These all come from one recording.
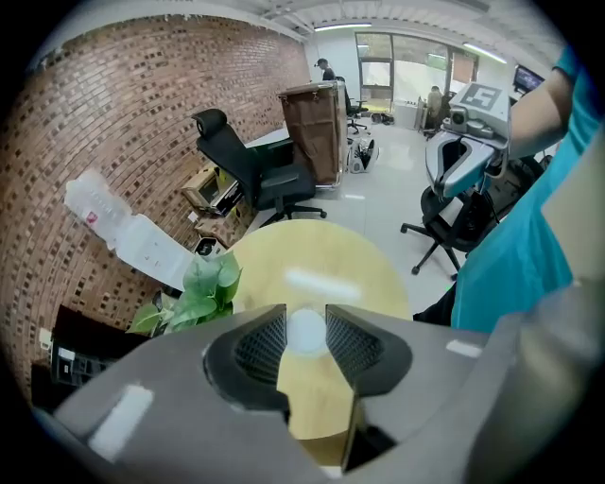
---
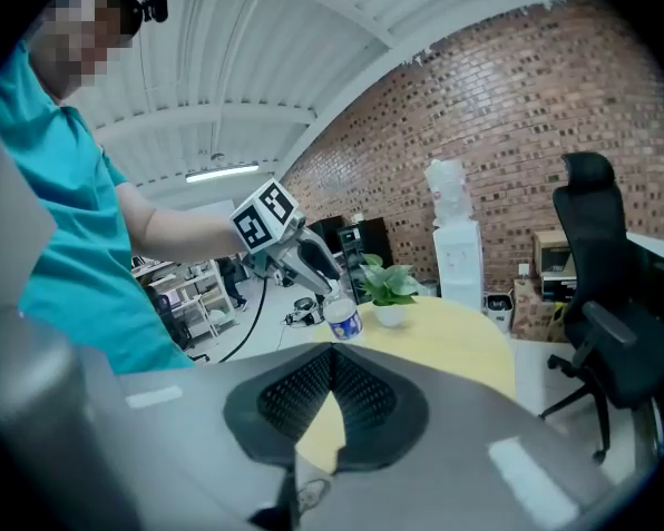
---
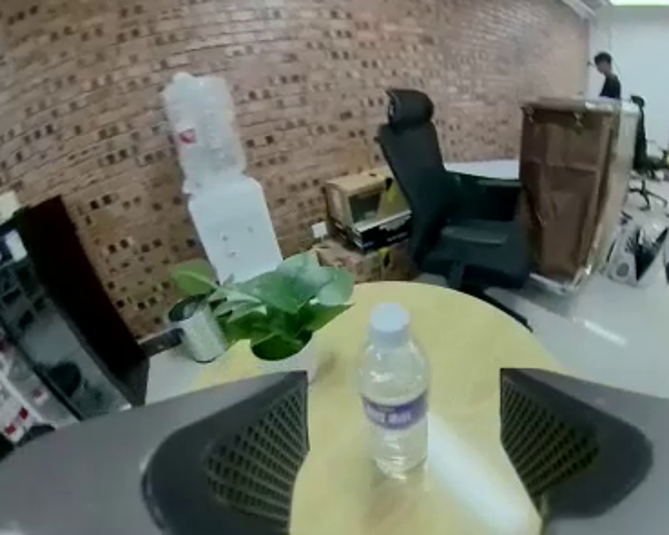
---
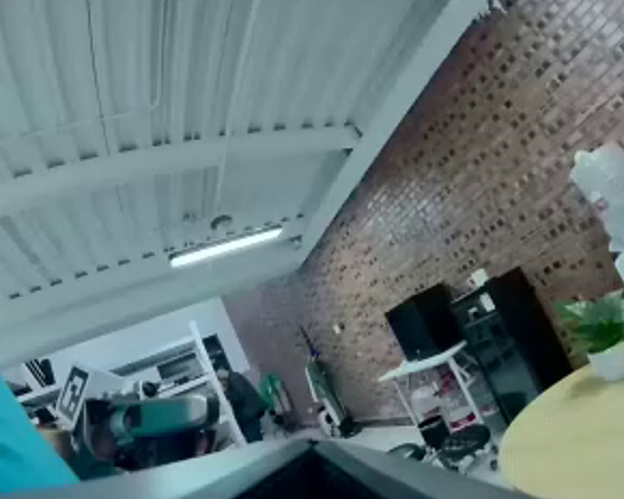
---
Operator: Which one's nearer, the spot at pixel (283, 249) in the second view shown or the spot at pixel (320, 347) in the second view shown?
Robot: The spot at pixel (320, 347) in the second view shown, I think.
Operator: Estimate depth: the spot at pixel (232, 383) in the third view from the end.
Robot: It's roughly 0.057 meters from the lens.
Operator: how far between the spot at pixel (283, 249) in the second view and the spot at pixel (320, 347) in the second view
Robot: Somewhere around 0.166 meters.
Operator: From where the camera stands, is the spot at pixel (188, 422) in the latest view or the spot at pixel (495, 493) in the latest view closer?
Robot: The nearer one is the spot at pixel (495, 493) in the latest view.
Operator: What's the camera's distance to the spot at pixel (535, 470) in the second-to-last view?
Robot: Estimated at 0.055 meters.
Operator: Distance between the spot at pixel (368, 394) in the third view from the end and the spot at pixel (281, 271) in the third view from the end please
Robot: The distance is about 0.200 meters.
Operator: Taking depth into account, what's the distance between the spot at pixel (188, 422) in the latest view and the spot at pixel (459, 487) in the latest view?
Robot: 0.245 meters
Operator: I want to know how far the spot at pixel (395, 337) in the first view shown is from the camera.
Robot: That's 0.054 meters.
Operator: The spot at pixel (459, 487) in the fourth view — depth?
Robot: Roughly 0.065 meters.
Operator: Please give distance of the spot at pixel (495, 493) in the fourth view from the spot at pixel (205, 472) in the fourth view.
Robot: I get 0.076 meters.
